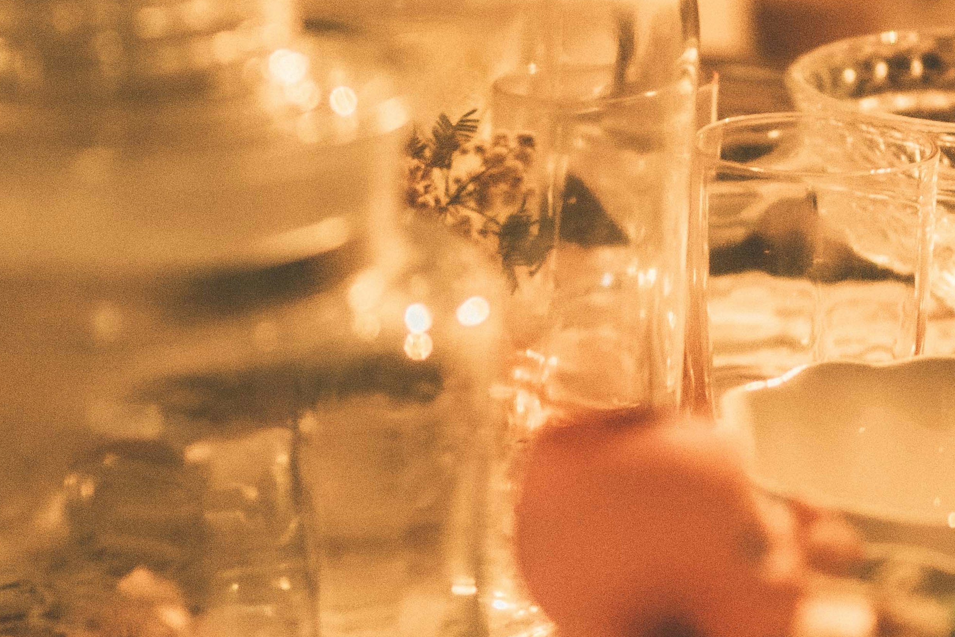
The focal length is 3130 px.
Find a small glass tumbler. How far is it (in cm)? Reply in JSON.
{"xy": [809, 248], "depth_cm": 83.0}
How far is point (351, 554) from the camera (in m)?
0.704
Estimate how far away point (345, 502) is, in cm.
69.7
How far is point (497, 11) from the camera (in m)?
0.707
